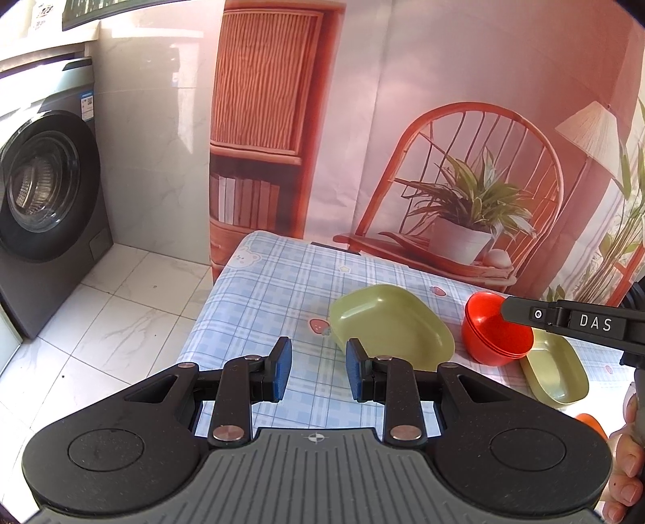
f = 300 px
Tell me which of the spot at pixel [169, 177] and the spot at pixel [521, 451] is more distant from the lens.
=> the spot at pixel [169, 177]
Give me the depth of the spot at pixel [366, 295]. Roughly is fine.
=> 0.40 m
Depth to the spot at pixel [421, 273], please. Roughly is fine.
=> 0.52 m
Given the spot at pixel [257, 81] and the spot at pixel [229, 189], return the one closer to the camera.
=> the spot at pixel [257, 81]
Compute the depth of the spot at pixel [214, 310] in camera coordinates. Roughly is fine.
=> 0.37 m
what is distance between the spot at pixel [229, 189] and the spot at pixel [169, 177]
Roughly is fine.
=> 0.58 m
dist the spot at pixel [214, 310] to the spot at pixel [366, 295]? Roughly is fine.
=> 0.20 m
